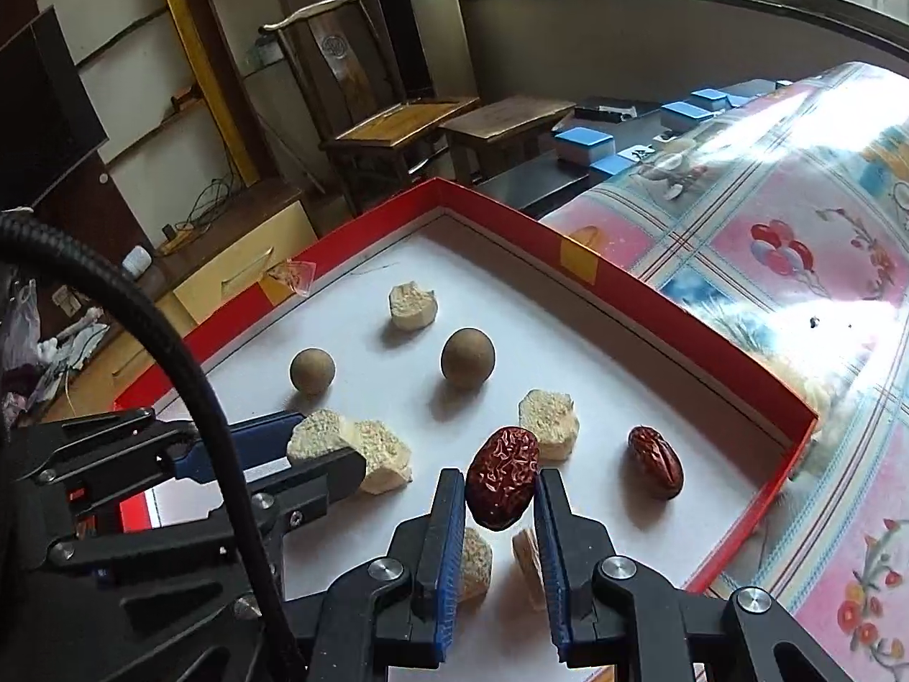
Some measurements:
Ranking the objects by how close they appear to the image's bottom edge, closest first, does the small brown round fruit @ (469, 352) rank above the wrinkled red date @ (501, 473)?
(A) yes (B) no
(B)

If you read the image row by row starting at the top edge, which of the wrinkled red date or the small brown round fruit @ (469, 352) comes up first?
(A) the small brown round fruit (B) the wrinkled red date
(A)

In a depth map coloured red for near and blue for far, would the wrinkled red date be bluer than the small brown round fruit @ (469, 352)?
(A) no (B) yes
(A)

